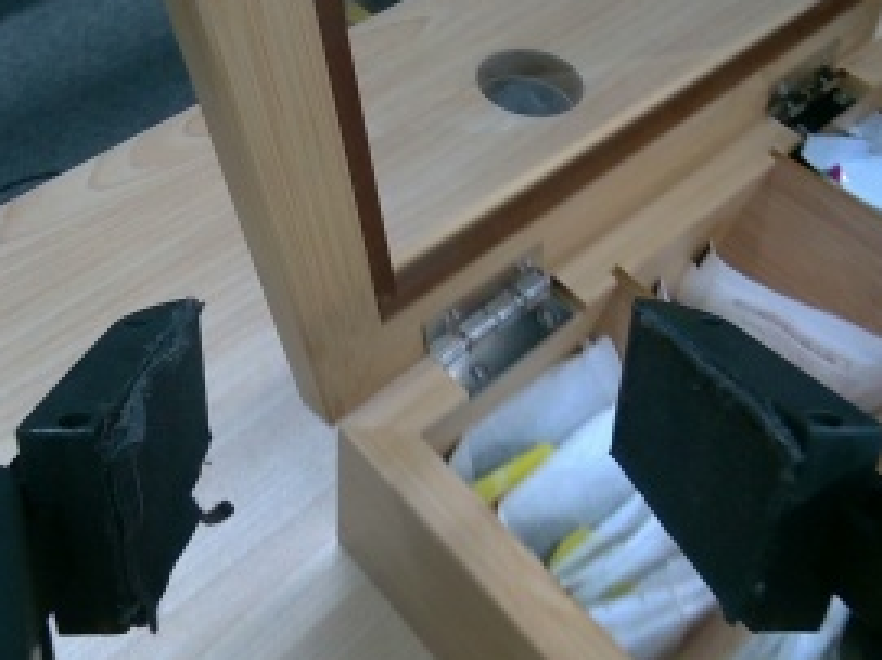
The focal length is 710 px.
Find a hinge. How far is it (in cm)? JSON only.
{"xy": [483, 336], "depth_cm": 16.2}
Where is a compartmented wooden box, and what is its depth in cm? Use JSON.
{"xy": [414, 196], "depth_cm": 28.7}
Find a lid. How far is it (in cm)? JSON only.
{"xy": [525, 76], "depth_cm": 33.1}
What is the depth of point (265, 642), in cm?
19.4
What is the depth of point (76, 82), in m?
1.318
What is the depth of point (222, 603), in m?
0.200
